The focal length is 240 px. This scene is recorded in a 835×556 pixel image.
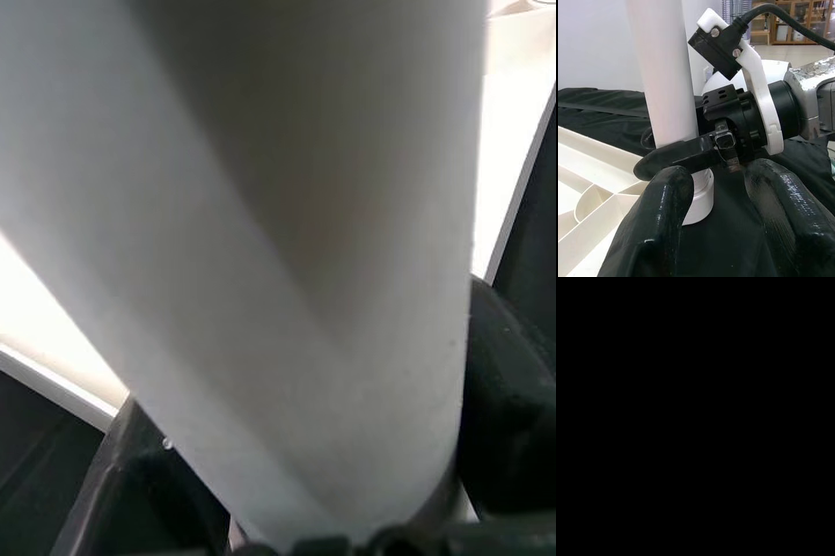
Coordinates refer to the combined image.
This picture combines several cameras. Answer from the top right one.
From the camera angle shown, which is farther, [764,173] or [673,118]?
[673,118]

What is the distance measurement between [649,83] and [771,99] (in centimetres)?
8.8

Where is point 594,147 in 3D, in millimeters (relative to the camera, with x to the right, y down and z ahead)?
(-133, 13, 306)

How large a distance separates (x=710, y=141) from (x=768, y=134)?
4.1cm

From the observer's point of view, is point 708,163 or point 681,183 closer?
point 681,183

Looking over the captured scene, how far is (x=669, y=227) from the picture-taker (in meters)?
0.07

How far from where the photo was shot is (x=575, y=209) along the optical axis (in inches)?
8.38

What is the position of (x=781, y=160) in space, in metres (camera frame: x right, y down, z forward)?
(0.104, 0.027, 0.285)

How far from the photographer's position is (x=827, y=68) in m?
0.17

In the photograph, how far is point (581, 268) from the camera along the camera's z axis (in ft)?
0.61

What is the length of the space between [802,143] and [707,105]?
19.9 cm

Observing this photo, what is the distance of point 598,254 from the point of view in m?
0.20

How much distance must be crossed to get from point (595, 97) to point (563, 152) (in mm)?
254

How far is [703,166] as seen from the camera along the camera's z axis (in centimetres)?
16.5

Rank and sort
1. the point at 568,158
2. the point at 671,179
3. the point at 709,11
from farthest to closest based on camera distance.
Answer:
1. the point at 568,158
2. the point at 709,11
3. the point at 671,179

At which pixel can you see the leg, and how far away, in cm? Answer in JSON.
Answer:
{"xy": [664, 69], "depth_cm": 16.5}

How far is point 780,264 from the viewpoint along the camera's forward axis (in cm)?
6.9

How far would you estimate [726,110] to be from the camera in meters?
0.17
